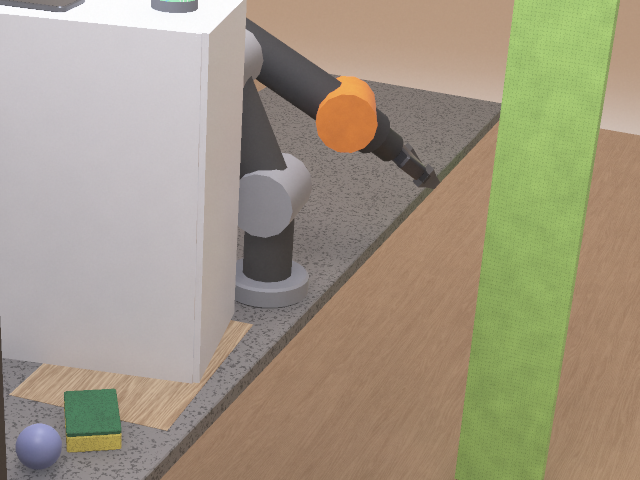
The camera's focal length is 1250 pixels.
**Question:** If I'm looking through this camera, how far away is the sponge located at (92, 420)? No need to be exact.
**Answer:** 1.6 meters

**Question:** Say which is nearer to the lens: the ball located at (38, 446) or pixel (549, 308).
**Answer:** the ball located at (38, 446)

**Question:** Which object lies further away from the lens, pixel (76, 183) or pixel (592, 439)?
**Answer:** pixel (592, 439)

